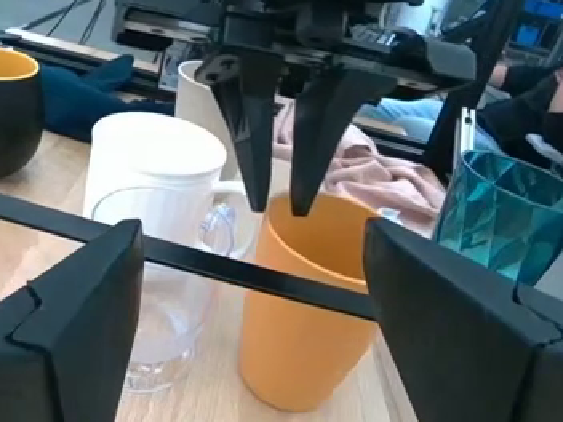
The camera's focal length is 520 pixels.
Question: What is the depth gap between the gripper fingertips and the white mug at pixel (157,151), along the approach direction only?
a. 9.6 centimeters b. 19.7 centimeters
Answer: b.

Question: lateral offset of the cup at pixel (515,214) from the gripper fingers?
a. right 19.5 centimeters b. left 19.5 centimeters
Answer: a.

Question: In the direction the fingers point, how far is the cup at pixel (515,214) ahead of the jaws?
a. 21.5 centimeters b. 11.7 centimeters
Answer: a.

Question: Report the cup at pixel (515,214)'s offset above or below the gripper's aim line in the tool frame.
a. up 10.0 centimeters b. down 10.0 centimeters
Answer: b.

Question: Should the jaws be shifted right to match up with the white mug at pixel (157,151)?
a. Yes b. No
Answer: b.

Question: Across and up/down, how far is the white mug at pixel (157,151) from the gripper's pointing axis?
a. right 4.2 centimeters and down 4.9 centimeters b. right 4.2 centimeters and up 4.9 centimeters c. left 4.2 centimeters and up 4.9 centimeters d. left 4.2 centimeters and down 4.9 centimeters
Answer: d.

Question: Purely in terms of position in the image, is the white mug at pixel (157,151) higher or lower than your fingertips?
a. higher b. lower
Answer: a.

